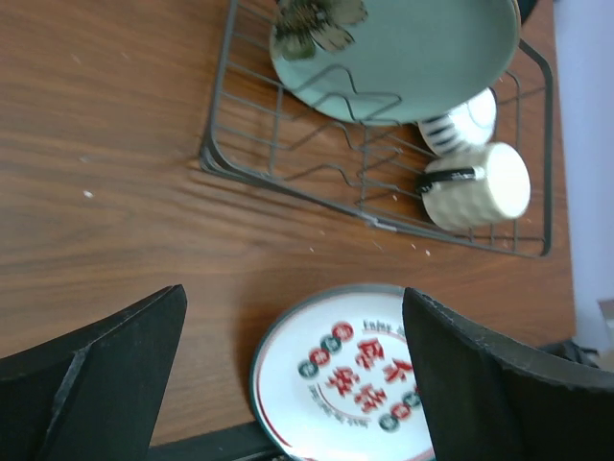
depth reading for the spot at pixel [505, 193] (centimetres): 38.1
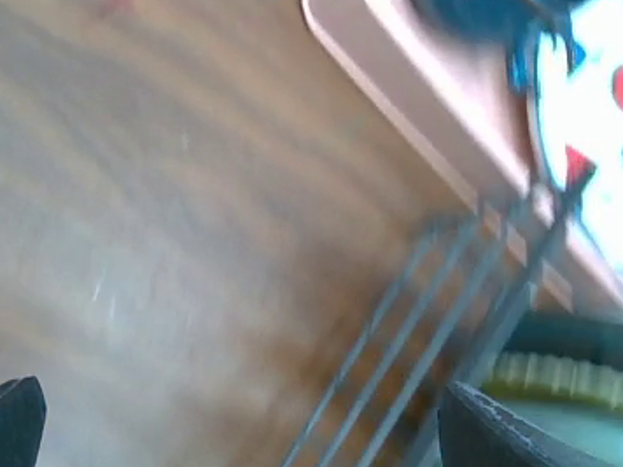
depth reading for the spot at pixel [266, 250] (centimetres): 31.5
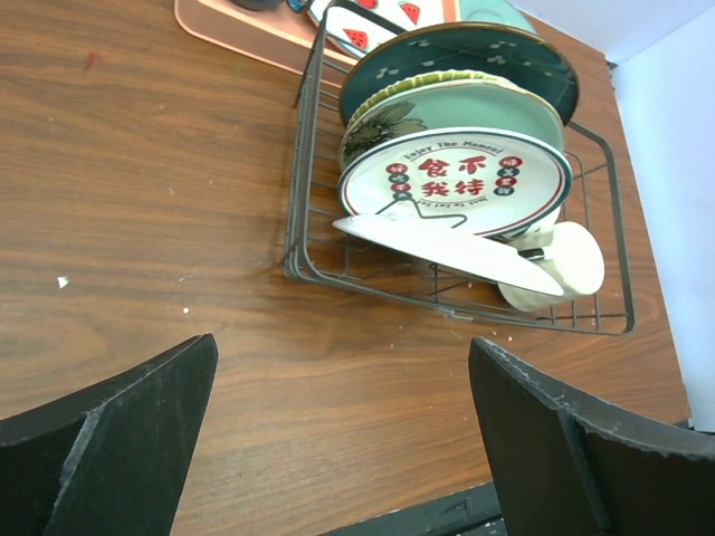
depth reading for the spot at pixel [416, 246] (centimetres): 31.5
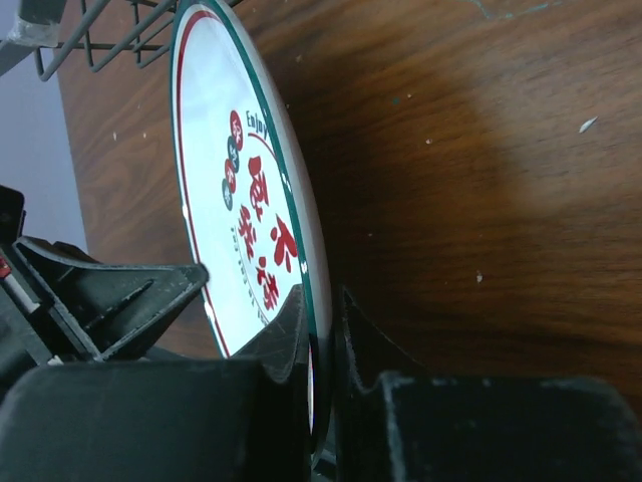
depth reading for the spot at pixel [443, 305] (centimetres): 14.2
